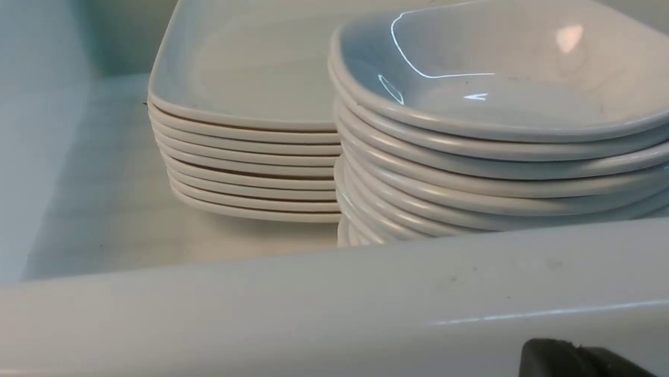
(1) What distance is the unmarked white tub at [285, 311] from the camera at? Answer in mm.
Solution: The distance from the camera to the unmarked white tub at [285, 311] is 138 millimetres.
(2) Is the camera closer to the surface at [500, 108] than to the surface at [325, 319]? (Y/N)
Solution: N.
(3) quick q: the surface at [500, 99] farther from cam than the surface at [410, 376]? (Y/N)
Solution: Y.
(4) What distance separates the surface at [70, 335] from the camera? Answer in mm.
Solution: The range from the camera to the surface at [70, 335] is 131 millimetres.
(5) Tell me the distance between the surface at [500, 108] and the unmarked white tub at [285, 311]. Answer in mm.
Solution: The distance from the surface at [500, 108] to the unmarked white tub at [285, 311] is 158 millimetres.
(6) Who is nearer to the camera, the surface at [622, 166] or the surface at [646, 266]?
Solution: Of the surface at [622, 166] and the surface at [646, 266], the lower depth value goes to the surface at [646, 266].
